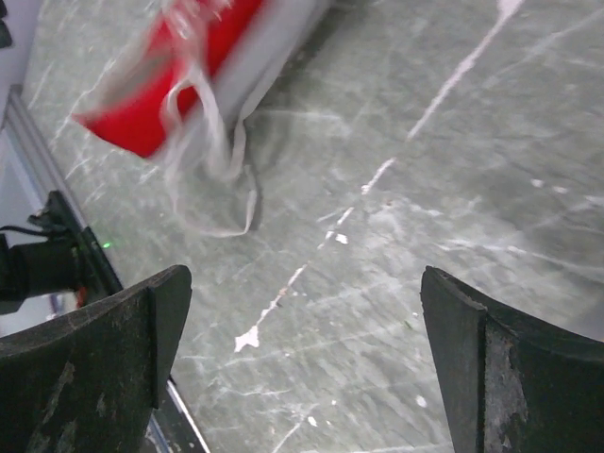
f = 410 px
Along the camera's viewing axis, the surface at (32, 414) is 7.0 centimeters out.
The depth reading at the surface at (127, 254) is 45.1 centimeters.
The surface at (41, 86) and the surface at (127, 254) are 28.6 centimeters apart.
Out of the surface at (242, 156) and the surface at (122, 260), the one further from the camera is the surface at (122, 260).
